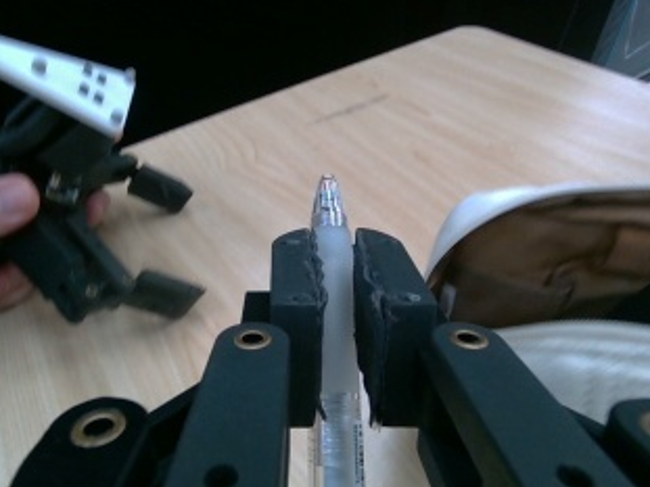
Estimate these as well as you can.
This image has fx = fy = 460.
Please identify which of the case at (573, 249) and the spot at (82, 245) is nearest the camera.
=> The case at (573, 249), by the look of it.
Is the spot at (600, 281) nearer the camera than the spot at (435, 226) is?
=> yes
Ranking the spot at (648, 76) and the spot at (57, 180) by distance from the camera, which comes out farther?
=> The spot at (648, 76) lies farther out.
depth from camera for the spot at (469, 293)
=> 0.204 meters or so.
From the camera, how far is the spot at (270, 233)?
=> Roughly 0.308 meters from the viewpoint.
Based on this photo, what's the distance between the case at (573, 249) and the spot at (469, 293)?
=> About 0.044 meters.
